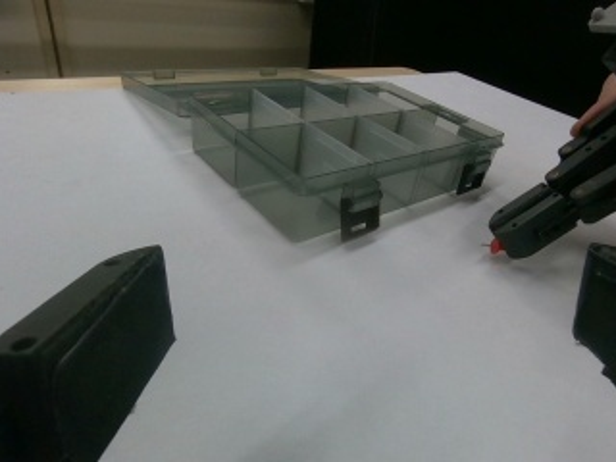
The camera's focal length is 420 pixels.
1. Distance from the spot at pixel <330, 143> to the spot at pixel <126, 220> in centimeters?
12.1 cm
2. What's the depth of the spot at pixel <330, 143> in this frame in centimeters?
24.9 cm
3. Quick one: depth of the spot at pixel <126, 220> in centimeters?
22.2 cm
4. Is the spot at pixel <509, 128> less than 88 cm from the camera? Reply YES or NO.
YES
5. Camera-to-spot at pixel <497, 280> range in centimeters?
22.5 cm
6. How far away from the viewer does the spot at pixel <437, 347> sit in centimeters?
17.9 cm
